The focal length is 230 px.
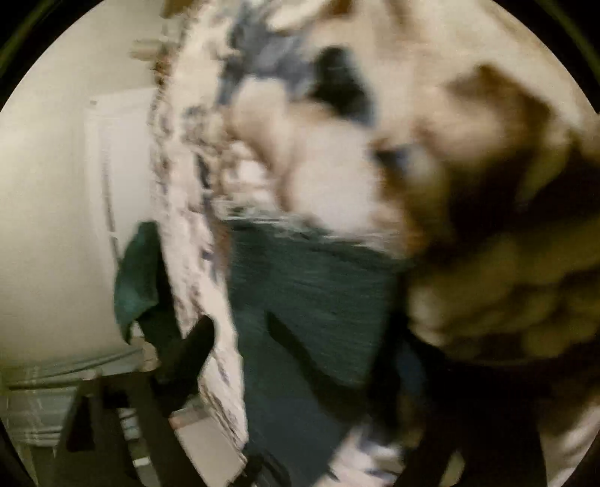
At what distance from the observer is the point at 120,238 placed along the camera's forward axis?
1.041 meters

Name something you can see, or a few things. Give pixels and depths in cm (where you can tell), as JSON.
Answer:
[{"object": "hanging teal cloth", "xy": [137, 277], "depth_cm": 92.8}, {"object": "blanket", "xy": [338, 169]}, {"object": "pale wall", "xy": [56, 225]}, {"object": "pants", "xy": [319, 285]}]

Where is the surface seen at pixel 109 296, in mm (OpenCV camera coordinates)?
(-1232, 277, 1106)

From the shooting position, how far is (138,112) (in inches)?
32.94

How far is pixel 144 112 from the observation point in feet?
2.800

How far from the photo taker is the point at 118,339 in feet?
3.986

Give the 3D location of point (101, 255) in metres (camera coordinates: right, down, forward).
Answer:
(-1.188, 0.012, 1.008)

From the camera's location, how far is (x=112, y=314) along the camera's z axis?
114.8 centimetres

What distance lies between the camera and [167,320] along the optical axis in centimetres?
102.7

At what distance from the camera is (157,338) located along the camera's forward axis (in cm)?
103.8

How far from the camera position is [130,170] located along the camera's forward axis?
37.00 inches

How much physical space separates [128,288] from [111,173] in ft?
2.096

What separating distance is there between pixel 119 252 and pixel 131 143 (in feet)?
2.084
